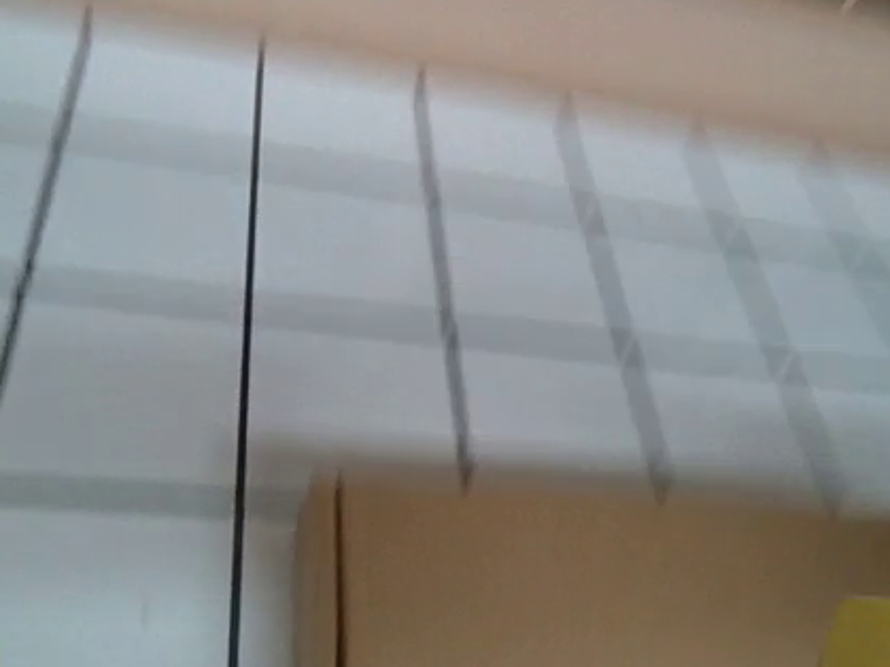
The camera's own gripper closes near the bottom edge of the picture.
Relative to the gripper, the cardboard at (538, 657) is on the right.
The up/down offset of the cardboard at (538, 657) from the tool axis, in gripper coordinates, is 15.0 cm down.
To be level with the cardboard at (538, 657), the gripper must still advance 13.4 cm.
